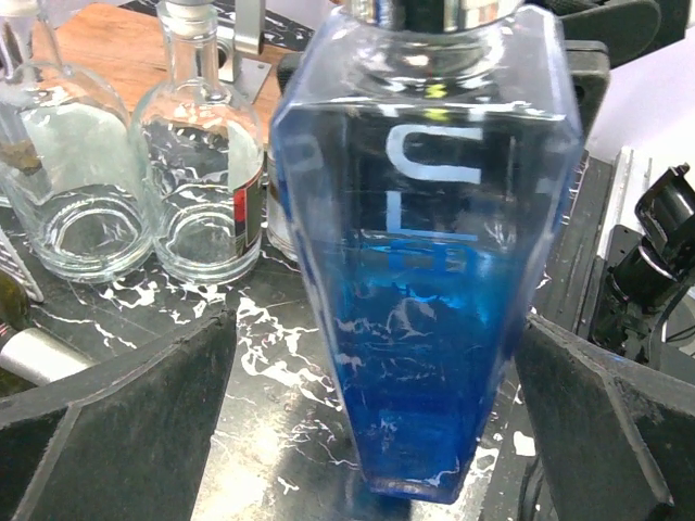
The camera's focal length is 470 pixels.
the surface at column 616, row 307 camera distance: 46.8 cm
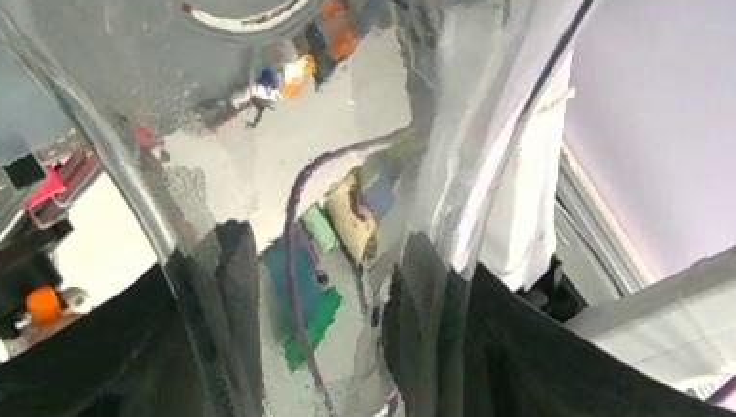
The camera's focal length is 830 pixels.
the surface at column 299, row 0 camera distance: 9.8 cm
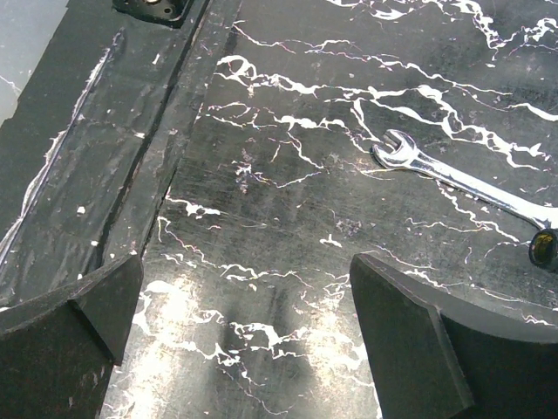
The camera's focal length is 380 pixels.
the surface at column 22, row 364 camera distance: 6.7 cm
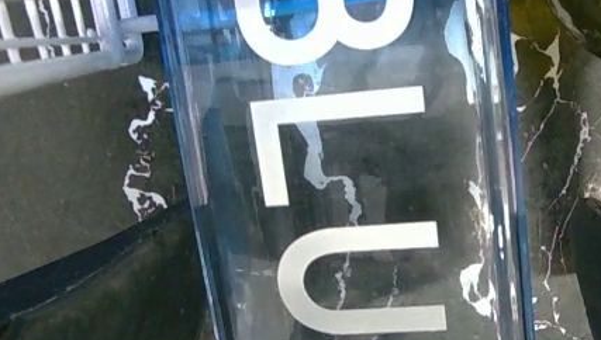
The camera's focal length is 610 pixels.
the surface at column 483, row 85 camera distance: 9.5 cm
